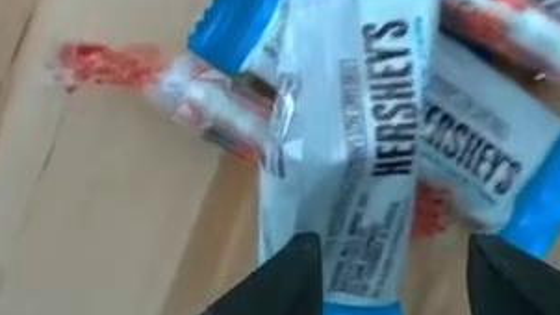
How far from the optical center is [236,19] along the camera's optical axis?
4.75 inches

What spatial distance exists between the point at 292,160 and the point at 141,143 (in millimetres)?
38

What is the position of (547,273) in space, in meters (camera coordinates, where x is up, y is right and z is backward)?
(-0.017, 0.039, -0.083)

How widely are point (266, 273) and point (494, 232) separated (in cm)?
6.9

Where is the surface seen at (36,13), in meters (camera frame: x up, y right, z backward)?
(0.029, -0.048, -0.125)

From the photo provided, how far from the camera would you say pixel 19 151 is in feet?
0.42

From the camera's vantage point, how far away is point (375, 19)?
11.2cm

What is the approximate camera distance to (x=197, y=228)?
133mm

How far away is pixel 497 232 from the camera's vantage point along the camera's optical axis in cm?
13.4

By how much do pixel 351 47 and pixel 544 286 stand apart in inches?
2.17

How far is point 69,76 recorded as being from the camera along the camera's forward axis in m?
0.13

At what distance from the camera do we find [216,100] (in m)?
0.13

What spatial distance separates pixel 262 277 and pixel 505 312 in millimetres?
36

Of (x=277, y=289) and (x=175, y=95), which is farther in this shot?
(x=175, y=95)

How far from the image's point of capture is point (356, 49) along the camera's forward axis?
4.38 inches

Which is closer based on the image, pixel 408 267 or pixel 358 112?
pixel 358 112

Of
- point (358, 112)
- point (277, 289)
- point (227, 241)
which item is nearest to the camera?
point (277, 289)

